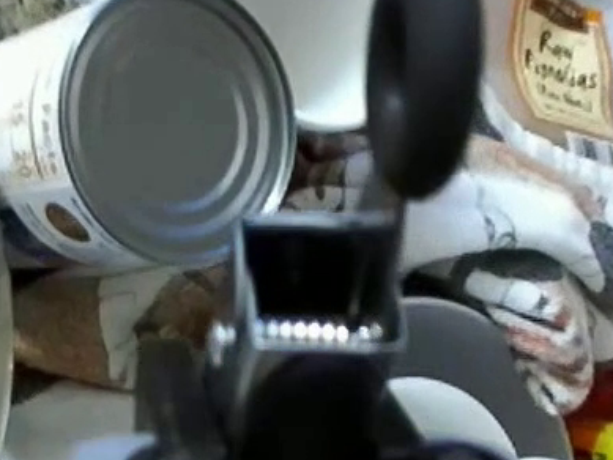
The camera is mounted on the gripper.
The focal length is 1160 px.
### From where the camera is, is the spot at column 471, row 309 the more distant one compared to the utensil at column 421, row 68?
Yes.

### How far off is the spot at column 182, row 194 from whoever took this picture?
Around 307 millimetres.

### Which is the far one, the spot at column 63, row 276 or the spot at column 235, row 192?
The spot at column 63, row 276.

### Give me the depth of the spot at column 73, row 167.
Around 284 millimetres.

### What is the Euclidean distance between the utensil at column 421, row 68 and the spot at column 63, row 276?
Around 262 millimetres.

